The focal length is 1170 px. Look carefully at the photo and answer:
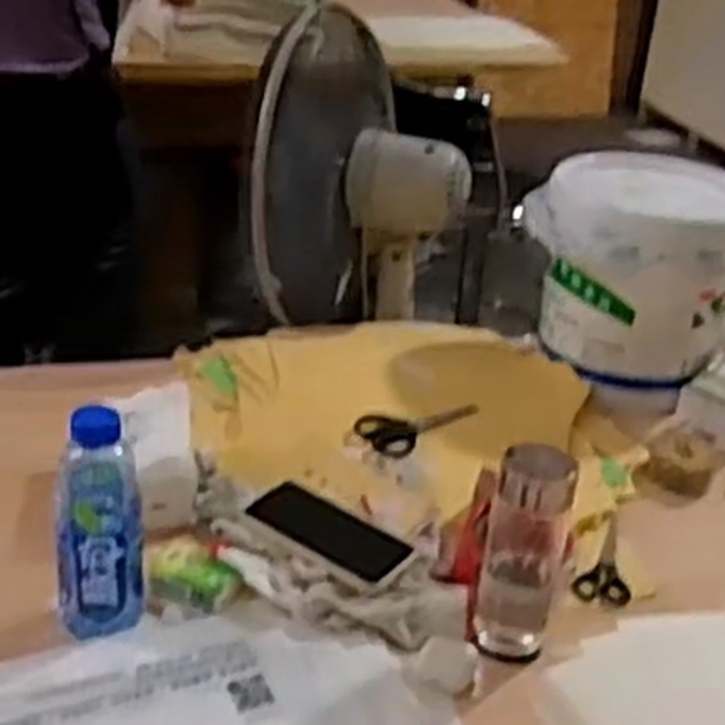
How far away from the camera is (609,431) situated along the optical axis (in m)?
1.319

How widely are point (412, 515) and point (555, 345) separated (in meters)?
0.380

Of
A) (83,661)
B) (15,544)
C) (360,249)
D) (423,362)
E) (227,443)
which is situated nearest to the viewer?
(83,661)

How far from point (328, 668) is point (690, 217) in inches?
26.26

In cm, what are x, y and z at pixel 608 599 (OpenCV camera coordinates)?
(22.3, 21.6, 106.2)

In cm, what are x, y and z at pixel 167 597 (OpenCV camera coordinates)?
(-16.7, 20.1, 99.6)

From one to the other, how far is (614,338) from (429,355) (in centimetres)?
21.2

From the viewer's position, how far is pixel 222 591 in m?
1.005

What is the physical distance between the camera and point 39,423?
1.194m

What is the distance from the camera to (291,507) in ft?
3.589

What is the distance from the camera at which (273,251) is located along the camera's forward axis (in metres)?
1.504

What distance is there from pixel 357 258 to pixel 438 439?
1.173ft

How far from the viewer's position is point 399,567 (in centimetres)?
102.7

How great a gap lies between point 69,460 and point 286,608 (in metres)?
0.227

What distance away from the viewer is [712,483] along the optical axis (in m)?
1.234

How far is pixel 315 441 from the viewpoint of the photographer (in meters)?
1.195

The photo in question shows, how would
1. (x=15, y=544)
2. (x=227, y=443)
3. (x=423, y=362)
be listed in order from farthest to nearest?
(x=423, y=362), (x=227, y=443), (x=15, y=544)

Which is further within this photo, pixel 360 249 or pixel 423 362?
pixel 360 249

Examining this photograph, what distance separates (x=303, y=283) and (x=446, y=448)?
37.6cm

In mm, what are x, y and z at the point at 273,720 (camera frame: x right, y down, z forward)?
(-68, 271, 882)

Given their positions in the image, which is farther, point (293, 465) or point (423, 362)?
point (423, 362)

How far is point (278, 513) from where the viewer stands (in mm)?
1085

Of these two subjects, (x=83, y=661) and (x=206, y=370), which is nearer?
(x=83, y=661)
